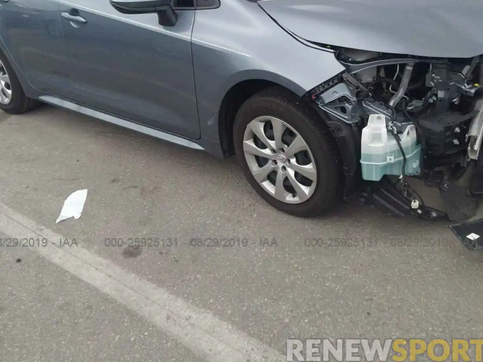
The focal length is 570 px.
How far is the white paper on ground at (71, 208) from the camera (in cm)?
357.0
